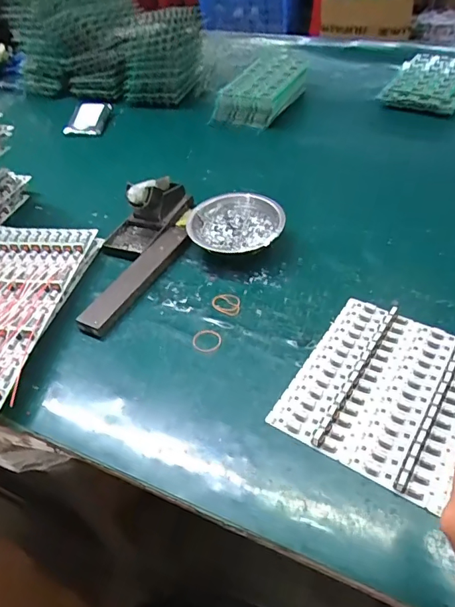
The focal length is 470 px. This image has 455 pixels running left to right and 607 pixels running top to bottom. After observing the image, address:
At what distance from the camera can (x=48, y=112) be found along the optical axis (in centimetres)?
97.7

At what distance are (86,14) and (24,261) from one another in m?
0.648

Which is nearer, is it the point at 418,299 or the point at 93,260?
the point at 418,299

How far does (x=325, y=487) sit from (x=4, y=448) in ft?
1.158

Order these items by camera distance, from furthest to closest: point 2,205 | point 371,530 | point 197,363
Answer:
point 2,205, point 197,363, point 371,530

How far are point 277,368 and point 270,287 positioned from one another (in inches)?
5.03

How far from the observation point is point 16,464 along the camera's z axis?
1.784ft

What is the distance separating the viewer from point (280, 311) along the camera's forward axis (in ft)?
1.795

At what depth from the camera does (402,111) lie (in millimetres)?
811

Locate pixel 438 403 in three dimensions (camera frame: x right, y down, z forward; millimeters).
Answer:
(194, 91, 428)

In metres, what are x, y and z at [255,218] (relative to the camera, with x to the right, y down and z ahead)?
(0.039, -0.121, 0.663)

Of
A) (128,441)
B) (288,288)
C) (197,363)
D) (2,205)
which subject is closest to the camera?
(128,441)

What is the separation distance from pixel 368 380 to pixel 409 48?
97.3 centimetres

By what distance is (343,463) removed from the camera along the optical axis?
1.329ft

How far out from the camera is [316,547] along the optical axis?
0.363 metres

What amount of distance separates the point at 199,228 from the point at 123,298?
0.483 ft

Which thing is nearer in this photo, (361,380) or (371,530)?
(371,530)

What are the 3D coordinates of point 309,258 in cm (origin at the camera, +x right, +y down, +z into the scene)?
(10.6, -5.8, 60.5)

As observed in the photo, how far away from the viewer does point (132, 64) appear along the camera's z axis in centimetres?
99.0

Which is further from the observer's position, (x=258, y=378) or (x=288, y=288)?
(x=288, y=288)

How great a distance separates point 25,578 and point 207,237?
25.08 inches

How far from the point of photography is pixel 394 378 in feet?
1.520

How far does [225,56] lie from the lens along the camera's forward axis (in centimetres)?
111.3
